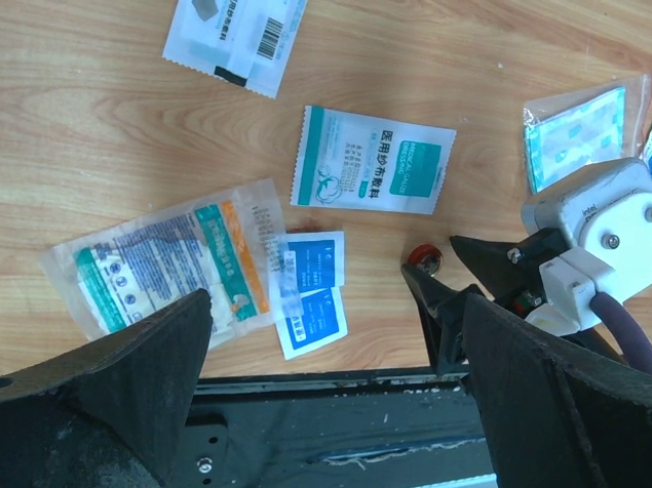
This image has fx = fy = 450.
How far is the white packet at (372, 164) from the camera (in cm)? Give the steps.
Physical size ~ 5.8 cm
Endpoints: (365, 209), (381, 118)
Size in pixels = sqrt((381 - 365)**2 + (209 - 118)**2) = 92 px
Distance from the camera = focal length * physical size / size in pixels = 450 * 5.8 / 92 = 28.4 cm
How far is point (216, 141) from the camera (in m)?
0.24
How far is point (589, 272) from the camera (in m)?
0.14
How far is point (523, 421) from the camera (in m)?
0.10
